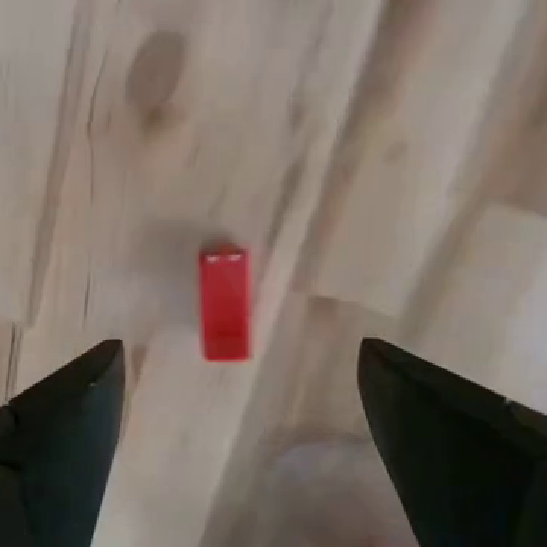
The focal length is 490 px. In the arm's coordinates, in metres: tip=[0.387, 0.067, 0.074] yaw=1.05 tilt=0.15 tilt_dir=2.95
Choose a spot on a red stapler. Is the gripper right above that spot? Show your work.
Red stapler: at (224, 303)
Where the gripper would land: (243, 294)
Gap right in the image ≈ -0.007 m
Gap up in the image ≈ -0.003 m
Image right, in the arm's axes = (cos(yaw), sin(yaw)) = (cos(1.05), sin(1.05)) = (0.498, 0.867)
Image up, in the arm's axes = (-sin(yaw), cos(yaw)) = (-0.867, 0.498)
Move = gap right × image right + gap up × image up = -0.007 × (0.498, 0.867) + (-0.003) × (-0.867, 0.498) = (-0.001, -0.008) m
Target = tip + move = (0.387, 0.067) + (-0.001, -0.008) = (0.386, 0.059) m
Distance to move = √((-0.001)² + (-0.008)²) = 0.008 m
Lined up (within 0.02 m)? 0.008 < 0.02, so yes
